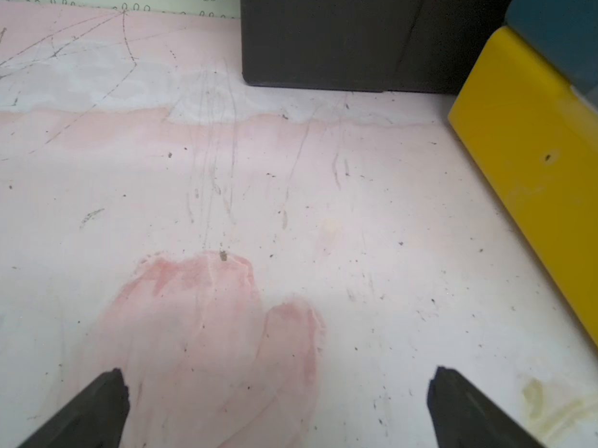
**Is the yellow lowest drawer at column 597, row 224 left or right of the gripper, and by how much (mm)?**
For the yellow lowest drawer at column 597, row 224: 164 mm to the right.

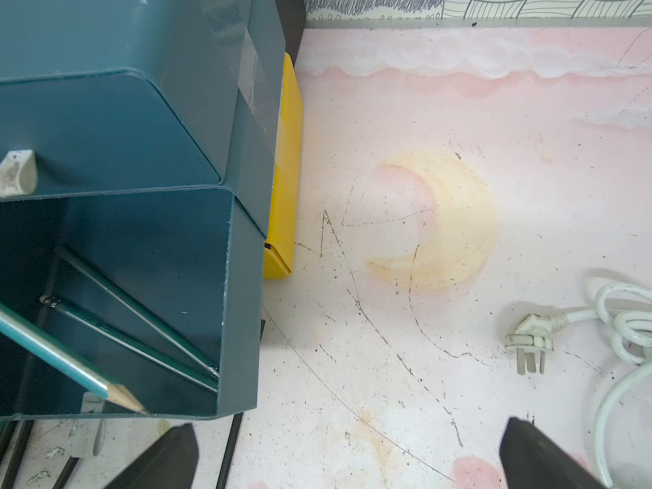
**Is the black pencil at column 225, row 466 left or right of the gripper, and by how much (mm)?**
For the black pencil at column 225, row 466: 101 mm to the left.

